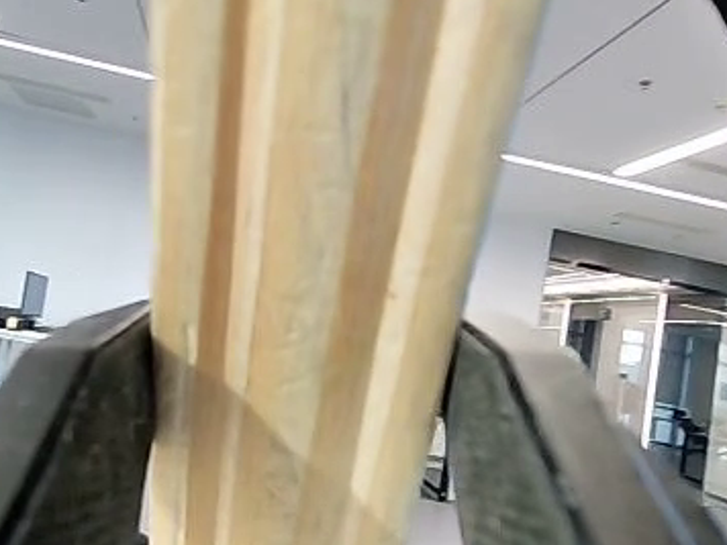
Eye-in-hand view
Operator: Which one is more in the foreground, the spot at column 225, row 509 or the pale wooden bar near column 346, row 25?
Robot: pale wooden bar near column 346, row 25
